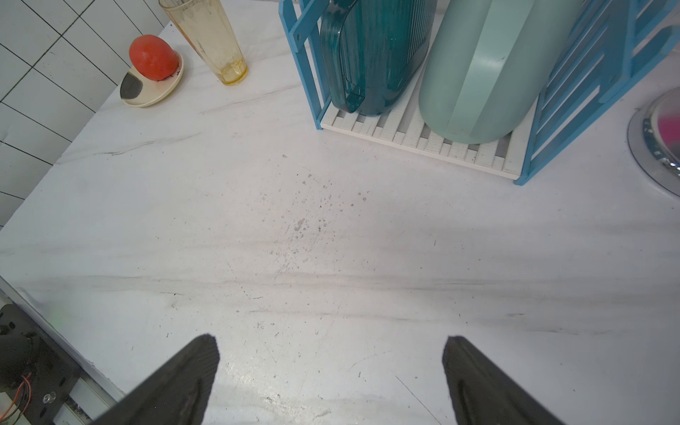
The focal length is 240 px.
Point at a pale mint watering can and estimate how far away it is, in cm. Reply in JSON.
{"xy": [499, 41], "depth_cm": 18.1}
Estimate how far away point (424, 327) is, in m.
0.262
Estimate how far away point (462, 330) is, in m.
0.254
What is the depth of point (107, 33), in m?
0.503
